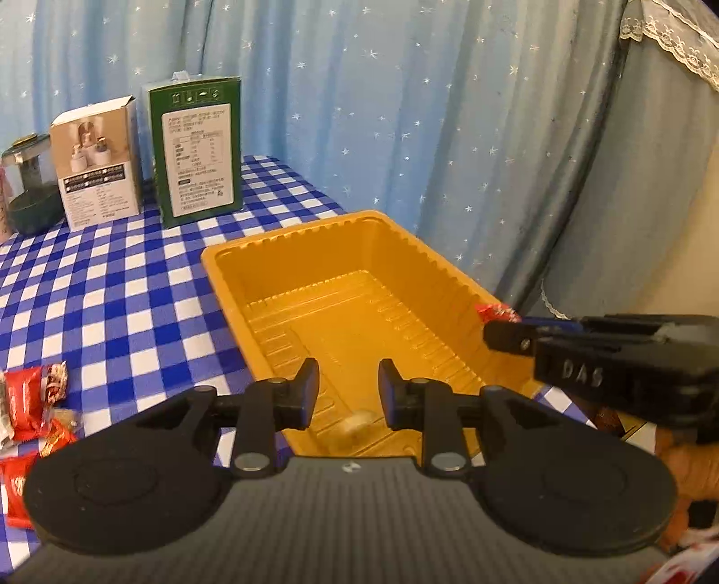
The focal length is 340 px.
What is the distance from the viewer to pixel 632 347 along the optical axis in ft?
0.293

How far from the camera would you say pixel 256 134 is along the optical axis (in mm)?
722

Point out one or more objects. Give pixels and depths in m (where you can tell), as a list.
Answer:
- yellow plastic tray (287, 234): 0.340 m
- green box (197, 152): 0.399 m
- white box (96, 165): 0.381 m
- red candy (494, 311)
- dark jar (27, 189)

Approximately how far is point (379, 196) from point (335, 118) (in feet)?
0.855

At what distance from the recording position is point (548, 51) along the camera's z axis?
672 mm

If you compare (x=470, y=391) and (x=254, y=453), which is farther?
(x=470, y=391)

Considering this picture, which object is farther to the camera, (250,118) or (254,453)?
(250,118)

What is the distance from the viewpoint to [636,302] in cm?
87.5

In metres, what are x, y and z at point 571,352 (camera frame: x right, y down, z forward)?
(0.086, 0.027, 0.108)

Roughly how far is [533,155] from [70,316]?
1161 millimetres

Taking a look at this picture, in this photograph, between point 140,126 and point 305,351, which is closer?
point 305,351

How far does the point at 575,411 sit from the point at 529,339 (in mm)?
196

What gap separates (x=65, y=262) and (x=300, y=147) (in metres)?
0.606

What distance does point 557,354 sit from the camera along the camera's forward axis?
11.6cm

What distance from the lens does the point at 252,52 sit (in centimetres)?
54.8

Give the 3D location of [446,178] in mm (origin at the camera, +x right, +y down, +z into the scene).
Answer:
(286, -318, 943)

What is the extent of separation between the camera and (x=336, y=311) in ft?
1.156

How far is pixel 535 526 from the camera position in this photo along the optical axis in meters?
0.038
